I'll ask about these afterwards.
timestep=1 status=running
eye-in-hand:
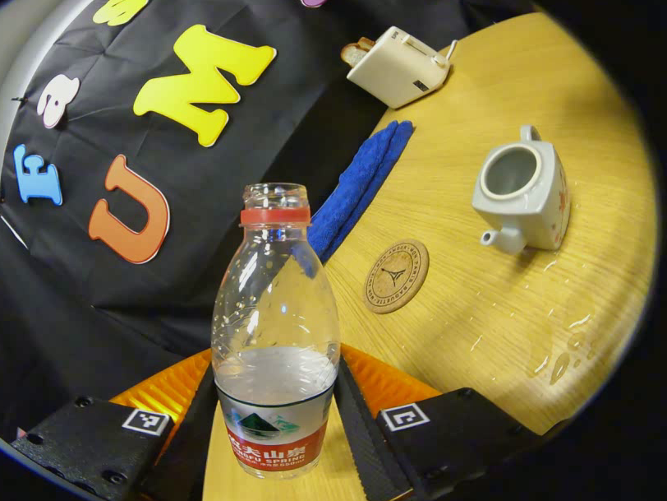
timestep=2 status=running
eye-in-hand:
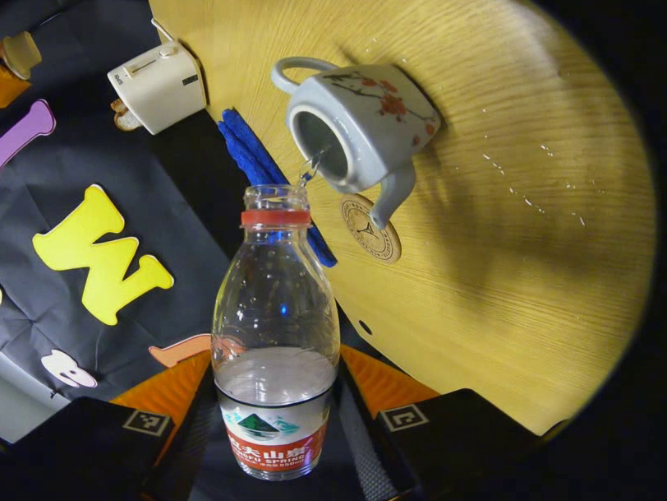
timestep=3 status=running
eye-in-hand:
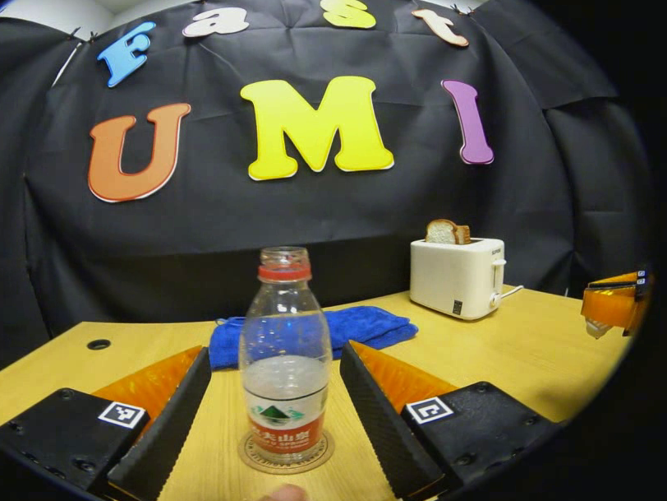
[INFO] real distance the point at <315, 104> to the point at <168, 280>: 0.564 m
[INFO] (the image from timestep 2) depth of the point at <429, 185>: 0.189 m
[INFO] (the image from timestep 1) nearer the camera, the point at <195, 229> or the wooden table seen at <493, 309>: The wooden table seen at <493, 309>
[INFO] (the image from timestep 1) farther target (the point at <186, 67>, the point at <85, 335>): The point at <85, 335>
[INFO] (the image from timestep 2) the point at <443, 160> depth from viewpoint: 0.159 m
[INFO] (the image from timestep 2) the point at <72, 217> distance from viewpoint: 0.382 m
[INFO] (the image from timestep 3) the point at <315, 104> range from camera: 0.523 m
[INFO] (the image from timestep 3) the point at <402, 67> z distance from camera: 0.590 m
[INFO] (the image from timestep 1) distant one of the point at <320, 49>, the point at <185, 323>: The point at <185, 323>
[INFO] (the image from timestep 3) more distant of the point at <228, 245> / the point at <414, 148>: The point at <414, 148>
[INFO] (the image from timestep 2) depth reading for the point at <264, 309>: 0.095 m
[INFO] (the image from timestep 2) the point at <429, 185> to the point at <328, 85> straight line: 0.122 m
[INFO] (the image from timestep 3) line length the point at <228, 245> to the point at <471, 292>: 0.484 m
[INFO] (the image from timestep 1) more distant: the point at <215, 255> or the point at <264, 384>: The point at <215, 255>
